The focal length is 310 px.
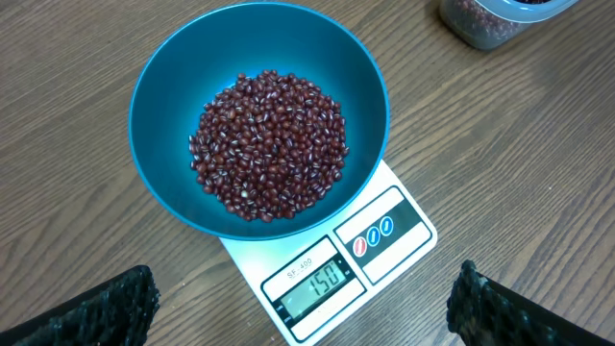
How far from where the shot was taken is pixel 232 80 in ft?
0.881

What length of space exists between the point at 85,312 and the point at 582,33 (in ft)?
1.595

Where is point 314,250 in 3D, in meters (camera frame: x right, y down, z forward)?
(0.005, 0.063, 0.256)

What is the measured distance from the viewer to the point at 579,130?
31.1 centimetres

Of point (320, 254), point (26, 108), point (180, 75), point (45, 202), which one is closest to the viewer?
point (180, 75)

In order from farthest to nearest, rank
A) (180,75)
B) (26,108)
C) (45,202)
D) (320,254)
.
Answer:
1. (26,108)
2. (45,202)
3. (320,254)
4. (180,75)

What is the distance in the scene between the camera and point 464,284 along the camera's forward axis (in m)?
0.090

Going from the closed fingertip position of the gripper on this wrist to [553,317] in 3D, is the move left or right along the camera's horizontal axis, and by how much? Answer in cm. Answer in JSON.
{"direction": "right", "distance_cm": 5.2}

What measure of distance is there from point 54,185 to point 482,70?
444mm

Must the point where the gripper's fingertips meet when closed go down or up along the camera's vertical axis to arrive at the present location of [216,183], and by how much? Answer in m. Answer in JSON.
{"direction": "up", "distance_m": 0.026}

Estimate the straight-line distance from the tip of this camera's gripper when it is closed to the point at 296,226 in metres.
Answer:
0.117

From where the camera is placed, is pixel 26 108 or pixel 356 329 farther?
pixel 26 108

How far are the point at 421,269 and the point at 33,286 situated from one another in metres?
0.336

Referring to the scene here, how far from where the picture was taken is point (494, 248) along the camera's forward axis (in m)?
0.278

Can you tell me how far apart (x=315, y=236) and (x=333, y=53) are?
0.479 ft

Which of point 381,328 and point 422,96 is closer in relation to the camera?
point 381,328

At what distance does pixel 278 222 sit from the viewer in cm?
23.4

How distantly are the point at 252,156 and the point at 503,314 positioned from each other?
0.637 ft

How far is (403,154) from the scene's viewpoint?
11.91 inches

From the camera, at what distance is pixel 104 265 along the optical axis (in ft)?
0.888

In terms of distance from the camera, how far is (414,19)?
1.142ft

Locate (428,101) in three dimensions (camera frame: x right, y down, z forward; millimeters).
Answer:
(122, -74, 319)

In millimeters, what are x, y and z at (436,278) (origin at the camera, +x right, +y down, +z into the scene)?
(112, 91, 271)

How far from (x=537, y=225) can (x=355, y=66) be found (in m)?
0.224

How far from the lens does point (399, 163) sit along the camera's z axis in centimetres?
30.0

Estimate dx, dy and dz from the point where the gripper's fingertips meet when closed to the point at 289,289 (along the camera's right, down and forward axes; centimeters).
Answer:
(-1.4, 5.9, 15.4)

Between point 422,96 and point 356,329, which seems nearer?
point 356,329
